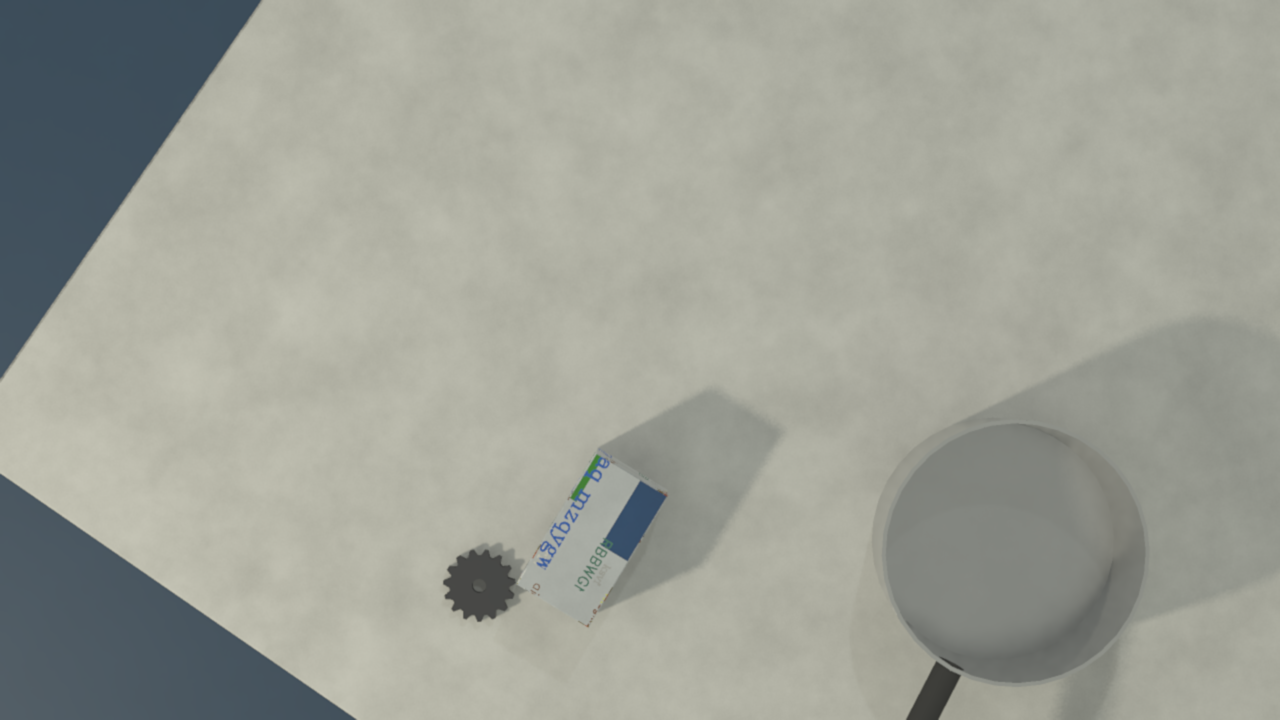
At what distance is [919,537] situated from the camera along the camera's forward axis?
6.635 feet

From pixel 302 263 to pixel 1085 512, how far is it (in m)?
0.648

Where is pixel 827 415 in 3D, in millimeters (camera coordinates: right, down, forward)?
(148, 44, 2025)

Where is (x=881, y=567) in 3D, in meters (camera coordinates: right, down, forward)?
(0.182, 0.156, 1.929)

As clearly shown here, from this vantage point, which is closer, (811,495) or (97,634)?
(811,495)

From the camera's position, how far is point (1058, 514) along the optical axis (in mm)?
2022

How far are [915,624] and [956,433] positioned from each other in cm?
19.0

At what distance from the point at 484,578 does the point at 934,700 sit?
368 millimetres

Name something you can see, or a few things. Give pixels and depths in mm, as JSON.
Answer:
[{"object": "box", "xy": [593, 537], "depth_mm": 1947}]

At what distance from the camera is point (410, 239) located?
2023 mm

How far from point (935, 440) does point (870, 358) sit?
101 mm

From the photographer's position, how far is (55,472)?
2.026 metres

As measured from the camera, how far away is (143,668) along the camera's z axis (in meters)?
2.664

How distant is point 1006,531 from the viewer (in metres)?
2.022

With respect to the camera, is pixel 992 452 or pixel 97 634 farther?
pixel 97 634

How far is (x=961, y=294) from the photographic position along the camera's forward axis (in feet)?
6.640

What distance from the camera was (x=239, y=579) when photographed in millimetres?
2027

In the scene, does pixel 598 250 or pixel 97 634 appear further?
pixel 97 634
